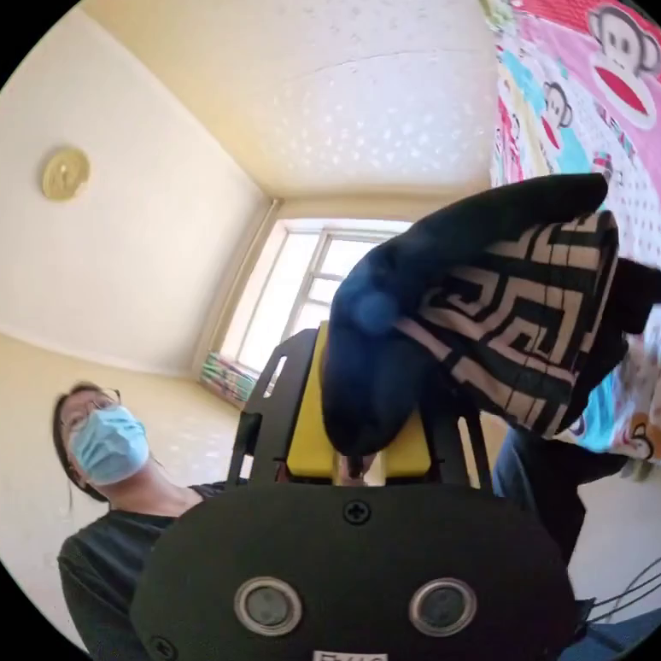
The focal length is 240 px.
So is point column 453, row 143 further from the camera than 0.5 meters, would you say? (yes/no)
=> yes
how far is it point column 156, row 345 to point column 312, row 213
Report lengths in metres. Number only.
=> 2.18
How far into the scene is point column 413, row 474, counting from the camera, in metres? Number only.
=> 0.06
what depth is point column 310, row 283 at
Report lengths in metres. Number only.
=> 2.60
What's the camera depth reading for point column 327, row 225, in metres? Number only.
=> 2.49
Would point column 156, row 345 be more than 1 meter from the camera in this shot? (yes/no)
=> yes
